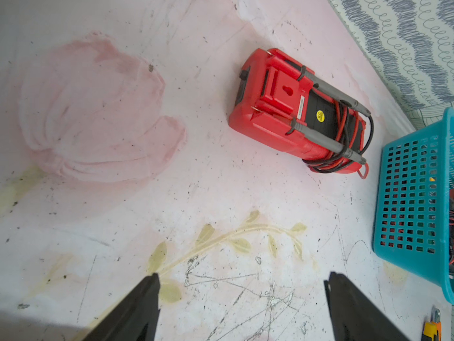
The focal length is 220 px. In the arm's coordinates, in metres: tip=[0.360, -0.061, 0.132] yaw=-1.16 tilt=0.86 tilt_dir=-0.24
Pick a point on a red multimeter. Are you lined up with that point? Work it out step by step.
Red multimeter: pixel (295, 112)
Where the gripper would land if it went straight down: (168, 247)
Error right in the image: about 0.106 m
Error up in the image: about 0.120 m
Image right, in the arm's axes = (cos(yaw), sin(yaw)) = (cos(-1.16), sin(-1.16)) = (0.399, -0.917)
Image up, in the arm's axes = (-sin(yaw), cos(yaw)) = (0.917, 0.399)
Move = error right * image right + error up * image up = 0.106 * (0.399, -0.917) + 0.120 * (0.917, 0.399) = (0.152, -0.049) m
Goal = tip + move = (0.360, -0.061) + (0.152, -0.049) = (0.512, -0.110) m
Length of the move = sqrt(0.152^2 + (-0.049)^2) = 0.160 m
Lined up (within 0.02 m)? 0.160 >= 0.02, so no
